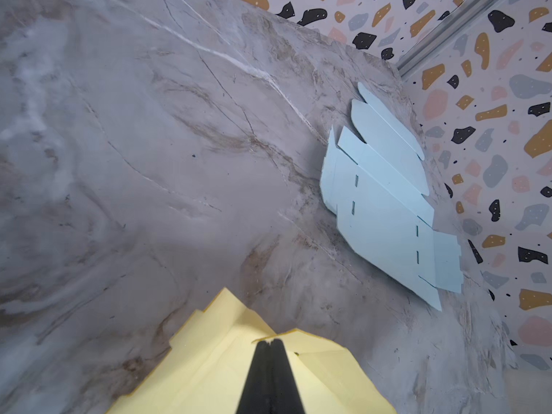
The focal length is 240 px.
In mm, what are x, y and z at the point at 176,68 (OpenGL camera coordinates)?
(-99, 127, -244)

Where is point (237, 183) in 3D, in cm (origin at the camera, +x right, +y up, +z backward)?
(-3.8, 2.1, -24.1)

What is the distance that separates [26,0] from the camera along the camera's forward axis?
187 mm

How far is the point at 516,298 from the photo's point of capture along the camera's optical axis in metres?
0.524

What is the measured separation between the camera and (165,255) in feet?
0.603

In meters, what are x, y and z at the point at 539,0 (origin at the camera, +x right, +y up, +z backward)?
(0.471, 0.345, -0.470)

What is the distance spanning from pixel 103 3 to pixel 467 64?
0.665m

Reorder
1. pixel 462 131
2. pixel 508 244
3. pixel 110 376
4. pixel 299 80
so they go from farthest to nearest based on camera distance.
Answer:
pixel 462 131 > pixel 508 244 > pixel 299 80 > pixel 110 376

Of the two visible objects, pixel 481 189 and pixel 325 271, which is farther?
pixel 481 189

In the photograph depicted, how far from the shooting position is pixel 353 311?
0.273m

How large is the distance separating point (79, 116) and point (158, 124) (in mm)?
55

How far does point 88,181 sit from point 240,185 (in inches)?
4.76

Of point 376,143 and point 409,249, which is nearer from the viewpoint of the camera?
point 409,249

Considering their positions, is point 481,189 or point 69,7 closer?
point 69,7

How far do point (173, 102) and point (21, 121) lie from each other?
10.7 cm

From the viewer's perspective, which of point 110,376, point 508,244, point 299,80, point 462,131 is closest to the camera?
point 110,376

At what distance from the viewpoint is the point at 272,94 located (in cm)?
31.4

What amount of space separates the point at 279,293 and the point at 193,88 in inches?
8.14

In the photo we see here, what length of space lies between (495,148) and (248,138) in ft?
1.820

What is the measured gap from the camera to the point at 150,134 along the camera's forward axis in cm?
20.8

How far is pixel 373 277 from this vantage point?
31.2cm

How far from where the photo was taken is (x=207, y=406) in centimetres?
15.3

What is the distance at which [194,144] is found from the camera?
22.8cm
